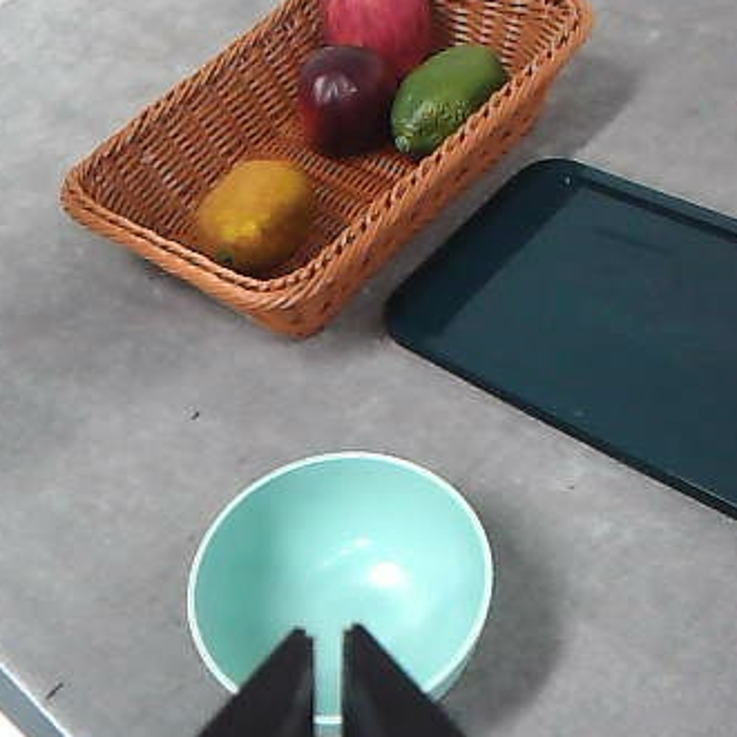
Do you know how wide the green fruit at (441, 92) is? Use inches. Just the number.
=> 1.7
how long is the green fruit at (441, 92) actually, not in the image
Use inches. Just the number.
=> 3.1
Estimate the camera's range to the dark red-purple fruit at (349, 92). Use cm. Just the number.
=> 58.1
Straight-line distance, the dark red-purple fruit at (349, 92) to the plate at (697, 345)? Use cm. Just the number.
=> 24.3
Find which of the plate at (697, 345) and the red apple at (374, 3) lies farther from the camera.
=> red apple
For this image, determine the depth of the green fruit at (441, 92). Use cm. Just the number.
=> 56.8
